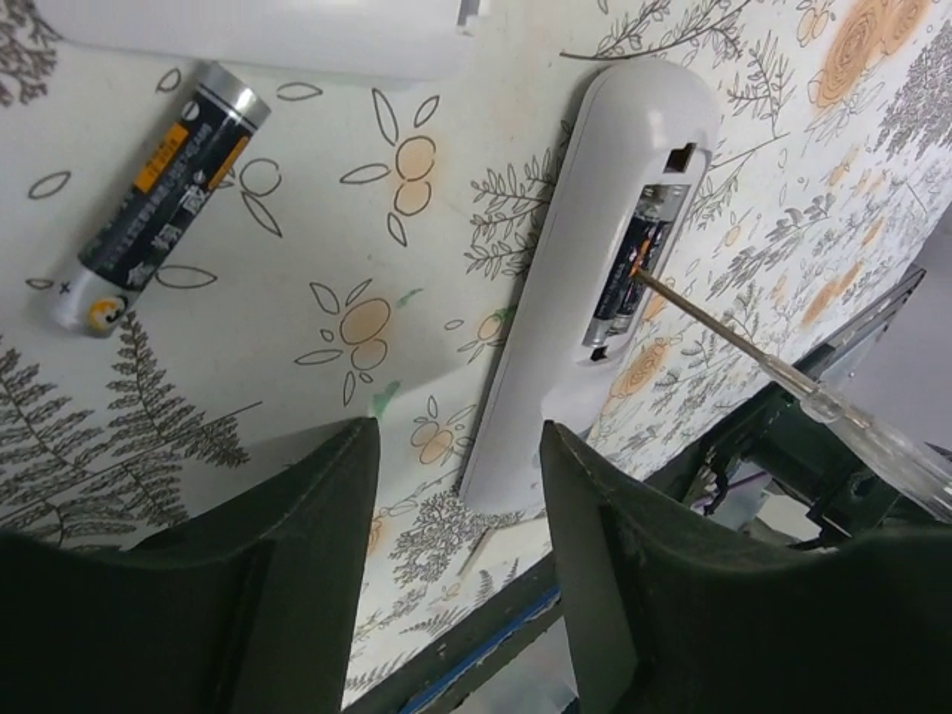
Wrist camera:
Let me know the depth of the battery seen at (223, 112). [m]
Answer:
0.078
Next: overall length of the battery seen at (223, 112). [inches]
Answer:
1.6
